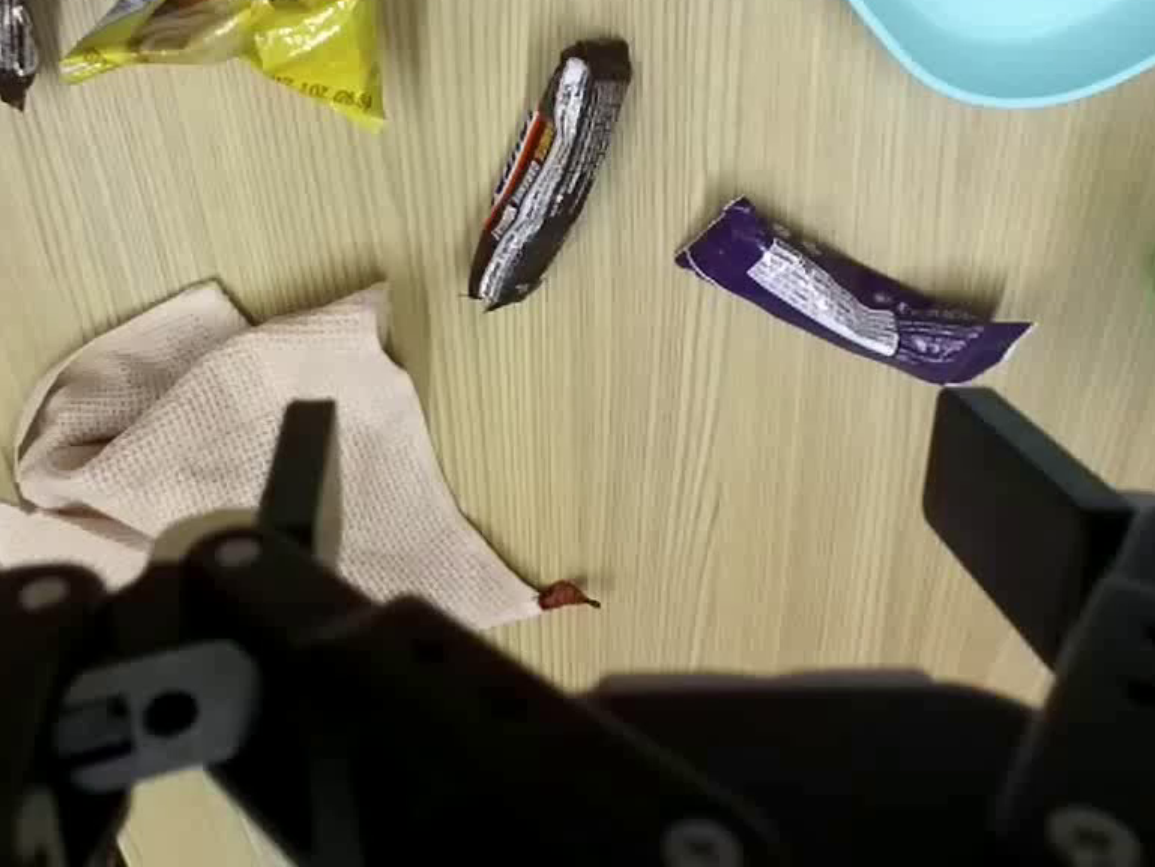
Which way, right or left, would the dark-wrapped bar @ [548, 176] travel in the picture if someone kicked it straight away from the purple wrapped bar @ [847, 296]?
left
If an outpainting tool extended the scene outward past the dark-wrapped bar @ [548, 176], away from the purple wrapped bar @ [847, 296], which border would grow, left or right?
left
